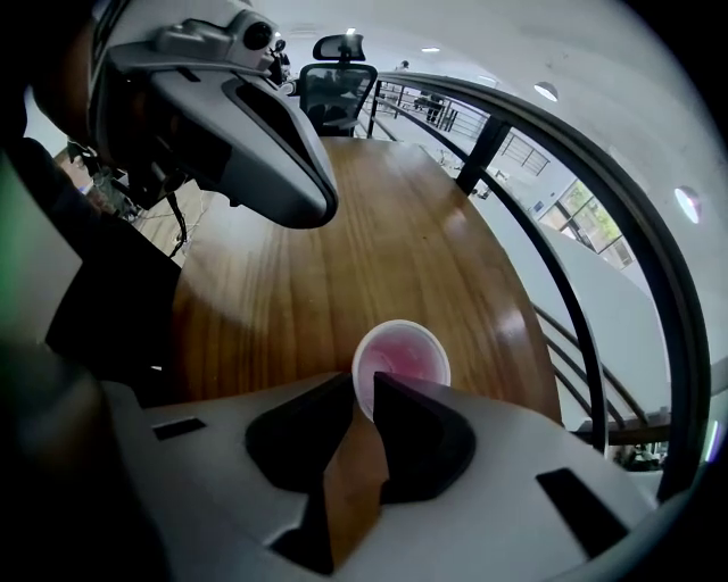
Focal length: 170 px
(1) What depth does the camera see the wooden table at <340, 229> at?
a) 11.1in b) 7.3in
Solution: a)
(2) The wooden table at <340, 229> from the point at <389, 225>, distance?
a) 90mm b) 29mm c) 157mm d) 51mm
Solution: a)
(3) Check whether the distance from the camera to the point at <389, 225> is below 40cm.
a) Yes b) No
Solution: a)
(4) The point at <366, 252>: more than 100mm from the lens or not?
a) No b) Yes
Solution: b)
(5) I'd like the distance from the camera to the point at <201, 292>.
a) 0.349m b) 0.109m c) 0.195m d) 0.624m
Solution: c)
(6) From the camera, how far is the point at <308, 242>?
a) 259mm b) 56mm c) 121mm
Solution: a)
